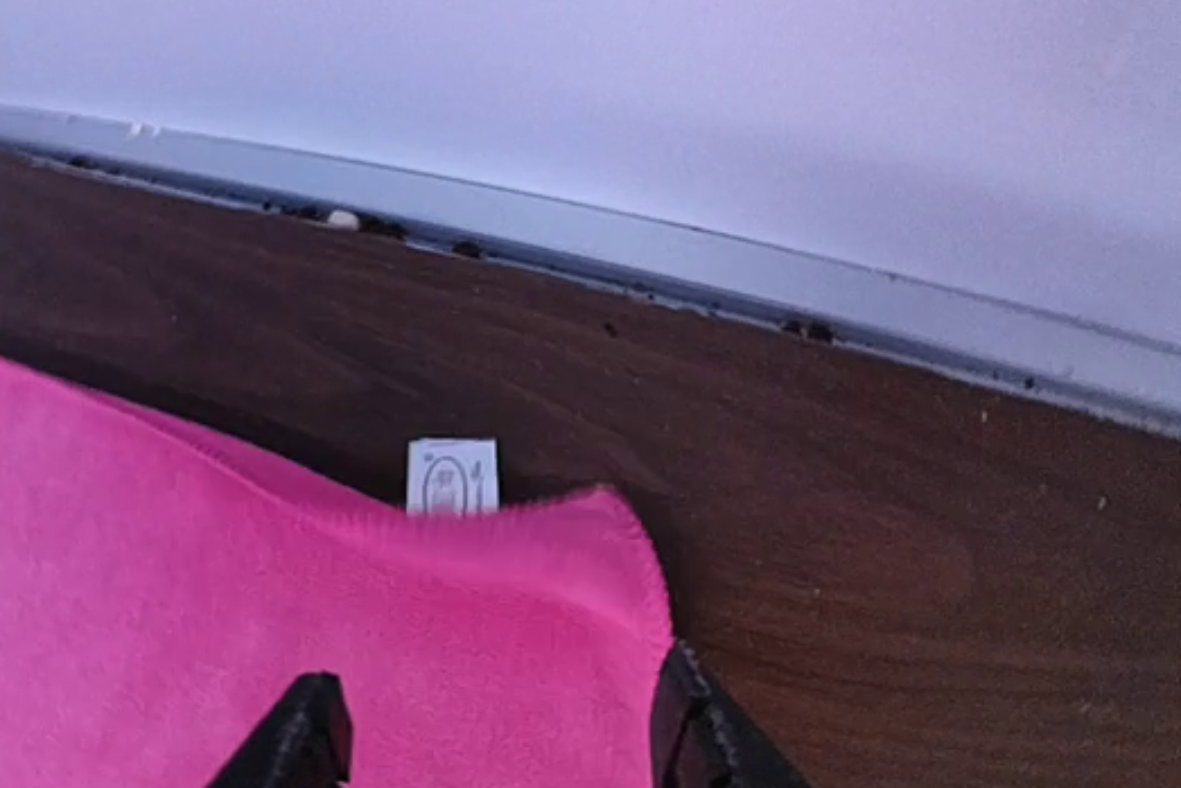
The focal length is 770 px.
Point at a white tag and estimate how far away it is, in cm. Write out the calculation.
Location: (450, 473)
Endpoints: (407, 476), (497, 476)
Span in pixels = 497 − 407 = 90 px
Real span ≈ 2.7 cm
Depth = focal length × real span / span in pixels = 770 × 2.7 / 90 = 23.1 cm
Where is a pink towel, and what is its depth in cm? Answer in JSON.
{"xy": [39, 592], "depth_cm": 23.2}
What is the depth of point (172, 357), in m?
0.263
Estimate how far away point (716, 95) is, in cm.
18.6
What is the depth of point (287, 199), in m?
0.290
